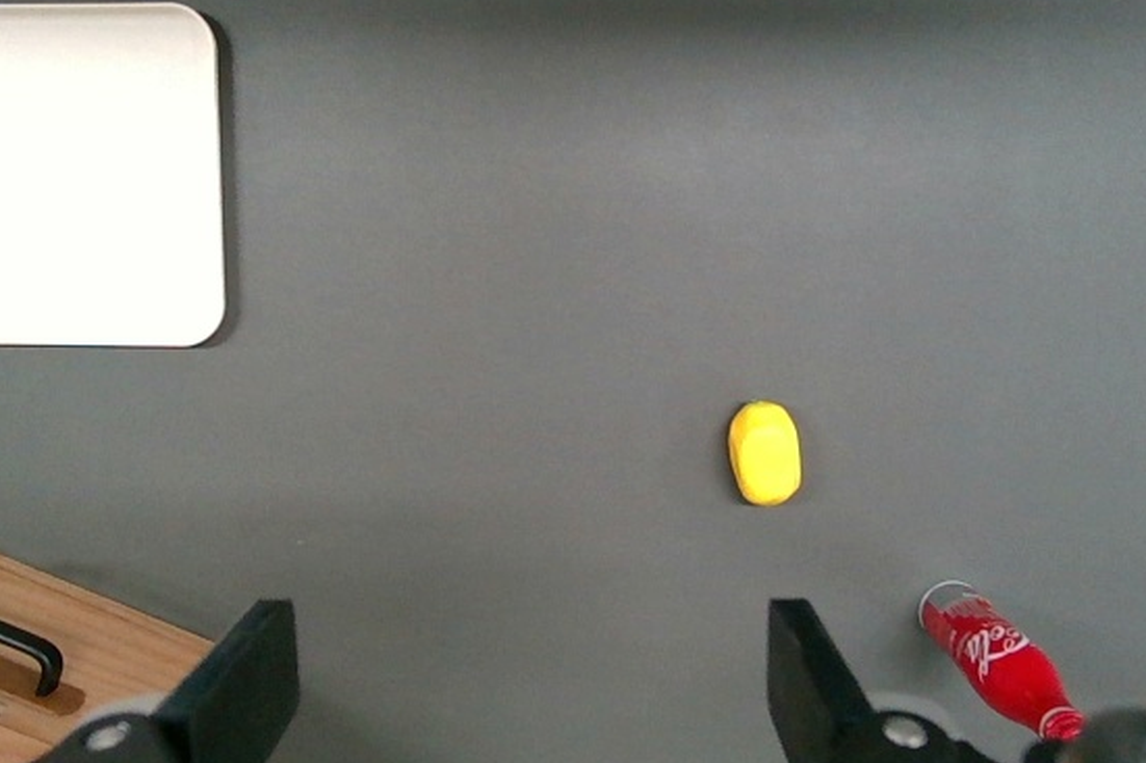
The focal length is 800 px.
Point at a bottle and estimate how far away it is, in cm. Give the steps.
Location: (1013, 676)
Edges: (976, 688), (1026, 638)
Size in the image = sqrt((1026 - 976)^2 + (688 - 638)^2) = 71 px
Physical size ≈ 4.8 cm
Distance from the camera = focal length * physical size / size in the image = 800 * 4.8 / 71 = 54.1 cm
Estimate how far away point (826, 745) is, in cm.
10.5
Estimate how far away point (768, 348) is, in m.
0.627
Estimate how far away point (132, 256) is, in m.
0.635
